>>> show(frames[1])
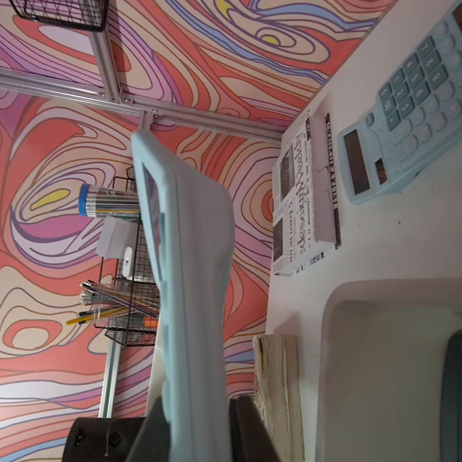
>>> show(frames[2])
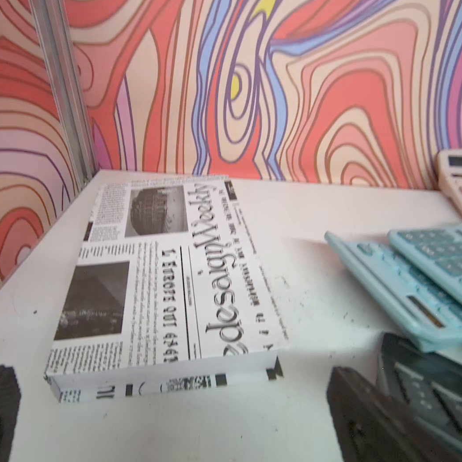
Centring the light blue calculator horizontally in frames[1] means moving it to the left.
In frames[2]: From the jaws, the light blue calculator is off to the right as seen in the photo.
